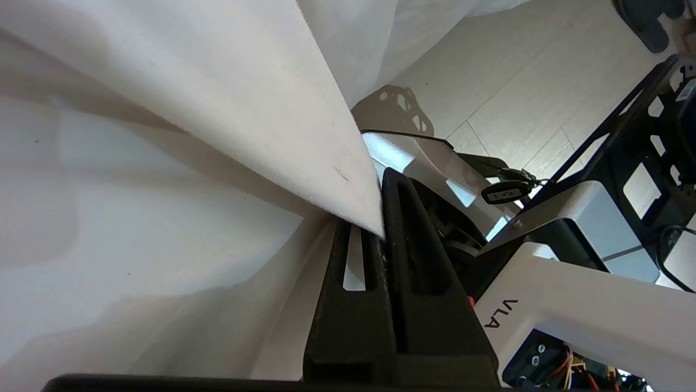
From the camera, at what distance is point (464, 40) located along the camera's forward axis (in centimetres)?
92.1
